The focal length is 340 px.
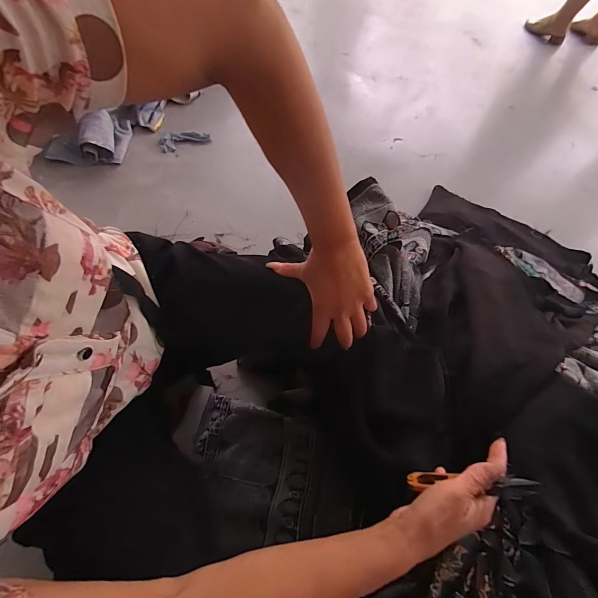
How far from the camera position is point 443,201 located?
1098mm

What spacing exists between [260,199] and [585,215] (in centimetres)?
109.7

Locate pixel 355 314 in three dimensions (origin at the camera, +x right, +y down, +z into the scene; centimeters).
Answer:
(6.7, 1.8, 39.8)

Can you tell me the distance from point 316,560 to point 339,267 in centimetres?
27.2

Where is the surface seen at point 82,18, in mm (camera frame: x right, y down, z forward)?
(-110, -143, 171)

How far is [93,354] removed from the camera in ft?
0.897

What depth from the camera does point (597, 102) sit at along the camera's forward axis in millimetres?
1419

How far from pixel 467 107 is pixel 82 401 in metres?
1.600

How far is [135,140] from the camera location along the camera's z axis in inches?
45.79

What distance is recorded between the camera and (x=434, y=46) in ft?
4.955

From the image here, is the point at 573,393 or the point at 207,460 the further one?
the point at 207,460

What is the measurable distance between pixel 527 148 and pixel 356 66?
83.0 centimetres

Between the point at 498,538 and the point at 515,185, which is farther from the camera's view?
the point at 515,185

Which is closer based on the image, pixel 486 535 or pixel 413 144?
pixel 486 535

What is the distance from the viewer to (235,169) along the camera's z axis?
1148mm

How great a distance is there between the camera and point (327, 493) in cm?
56.2

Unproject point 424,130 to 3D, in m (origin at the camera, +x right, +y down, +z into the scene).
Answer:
(0.471, -0.631, 1.258)

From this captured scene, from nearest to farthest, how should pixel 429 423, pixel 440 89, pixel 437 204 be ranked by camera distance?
pixel 429 423
pixel 437 204
pixel 440 89

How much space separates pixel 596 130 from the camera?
1326 millimetres

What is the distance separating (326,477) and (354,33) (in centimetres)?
191.5

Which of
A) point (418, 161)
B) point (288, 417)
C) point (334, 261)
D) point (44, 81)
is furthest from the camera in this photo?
point (418, 161)

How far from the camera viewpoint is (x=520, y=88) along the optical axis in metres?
1.435

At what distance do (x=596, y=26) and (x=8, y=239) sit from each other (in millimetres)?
2393
